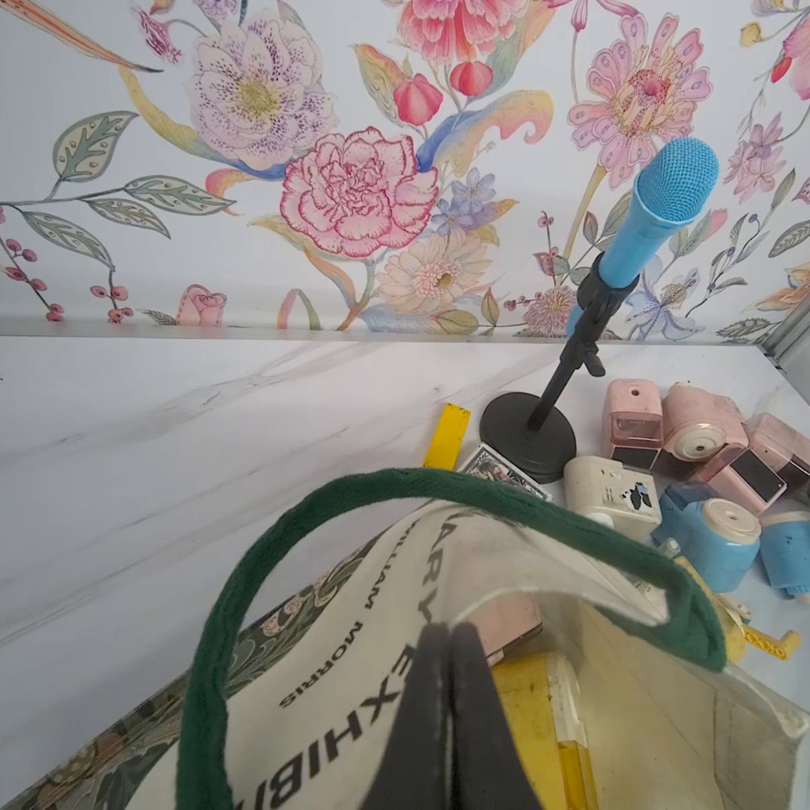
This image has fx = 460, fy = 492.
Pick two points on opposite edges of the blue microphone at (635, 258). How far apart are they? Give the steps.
Actual size ≈ 30.2 cm
Edge pixels: (511, 462), (706, 144)
Apparent size = sqrt((706 - 511)^2 + (462 - 144)^2) = 373 px
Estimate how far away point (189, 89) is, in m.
0.367
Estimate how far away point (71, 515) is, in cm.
35.0
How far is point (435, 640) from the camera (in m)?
0.088
